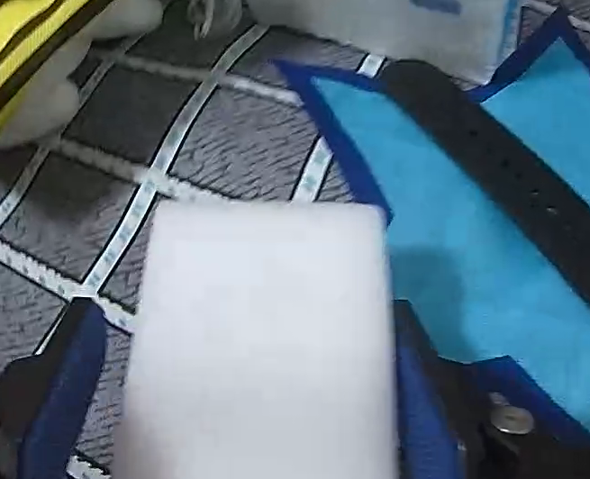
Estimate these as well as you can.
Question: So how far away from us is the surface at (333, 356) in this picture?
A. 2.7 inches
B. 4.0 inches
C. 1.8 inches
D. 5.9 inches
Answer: B. 4.0 inches

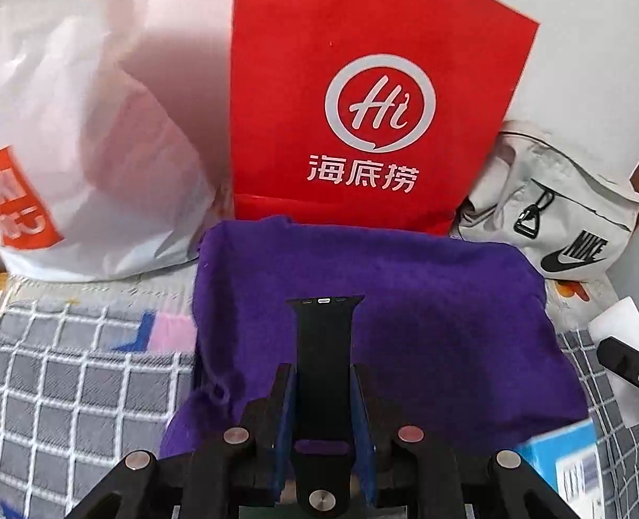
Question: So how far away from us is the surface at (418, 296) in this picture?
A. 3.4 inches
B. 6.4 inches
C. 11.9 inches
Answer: C. 11.9 inches

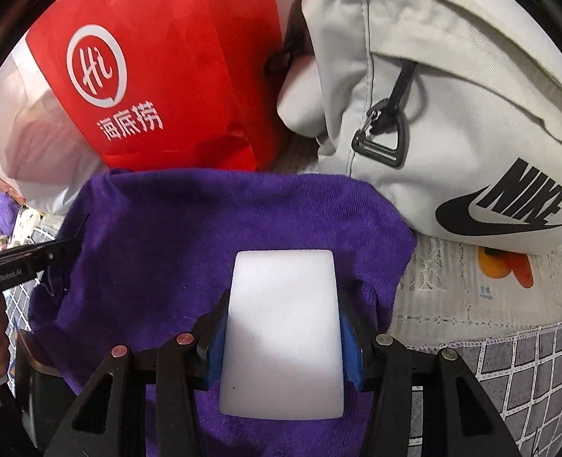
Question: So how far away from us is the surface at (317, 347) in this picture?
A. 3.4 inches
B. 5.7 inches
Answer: A. 3.4 inches

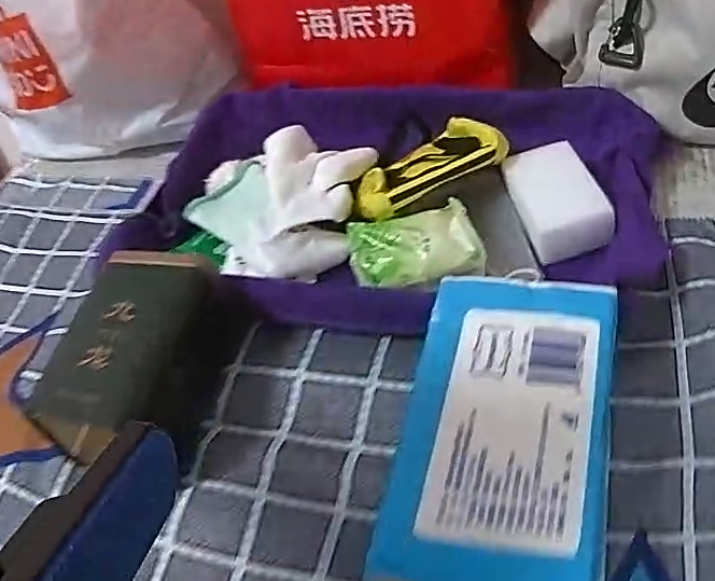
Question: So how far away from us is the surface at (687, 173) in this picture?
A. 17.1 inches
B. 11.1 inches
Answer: A. 17.1 inches

